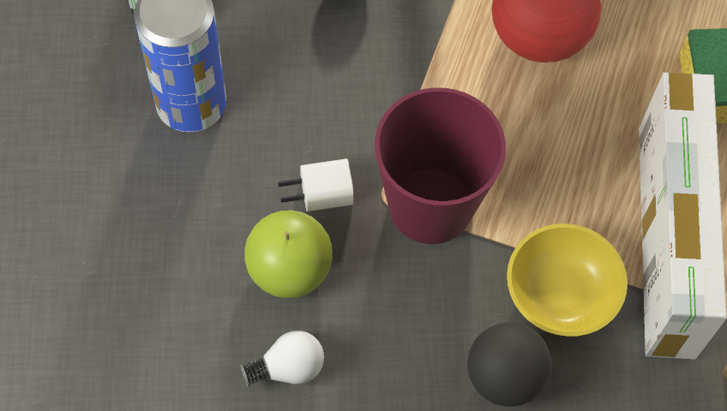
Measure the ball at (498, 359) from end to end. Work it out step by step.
True size ≈ 5.5 cm
Opposite edges: (471, 345), (546, 383)
Size in pixels = √((546 − 471)² + (383 − 345)²) = 84 px
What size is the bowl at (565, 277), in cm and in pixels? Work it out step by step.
True size ≈ 8.3 cm
Opposite edges: (524, 237), (609, 321)
Size in pixels = √((609 − 524)² + (321 − 237)²) = 120 px
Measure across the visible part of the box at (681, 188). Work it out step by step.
True size ≈ 19.8 cm
Opposite edges: (678, 72), (686, 358)
Size in pixels = √((686 − 678)² + (358 − 72)²) = 286 px
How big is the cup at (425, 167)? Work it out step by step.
True size ≈ 8.5 cm
Opposite edges: (382, 178), (505, 148)
Size in pixels = √((505 − 382)² + (178 − 148)²) = 127 px
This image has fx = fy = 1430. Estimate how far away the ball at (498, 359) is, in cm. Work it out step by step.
Depth = focal length × true size ÷ size in pixels = 1430 × 5.5 ÷ 84 = 93.6 cm
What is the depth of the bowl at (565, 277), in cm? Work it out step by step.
Depth = focal length × true size ÷ size in pixels = 1430 × 8.3 ÷ 120 = 98.9 cm
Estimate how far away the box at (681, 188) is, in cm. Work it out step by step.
Depth = focal length × true size ÷ size in pixels = 1430 × 19.8 ÷ 286 = 99.0 cm
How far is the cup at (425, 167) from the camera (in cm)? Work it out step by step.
Depth = focal length × true size ÷ size in pixels = 1430 × 8.5 ÷ 127 = 95.7 cm
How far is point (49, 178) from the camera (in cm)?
104.7
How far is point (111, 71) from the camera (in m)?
1.084
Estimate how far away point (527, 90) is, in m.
1.083
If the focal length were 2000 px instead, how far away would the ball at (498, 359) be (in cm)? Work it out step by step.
Depth = focal length × true size ÷ size in pixels = 2000 × 5.5 ÷ 84 = 131.0 cm
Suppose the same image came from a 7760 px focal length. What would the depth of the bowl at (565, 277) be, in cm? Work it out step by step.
Depth = focal length × true size ÷ size in pixels = 7760 × 8.3 ÷ 120 = 536.7 cm
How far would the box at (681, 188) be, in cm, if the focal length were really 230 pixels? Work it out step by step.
Depth = focal length × true size ÷ size in pixels = 230 × 19.8 ÷ 286 = 15.9 cm
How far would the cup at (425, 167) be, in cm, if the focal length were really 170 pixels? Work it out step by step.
Depth = focal length × true size ÷ size in pixels = 170 × 8.5 ÷ 127 = 11.4 cm
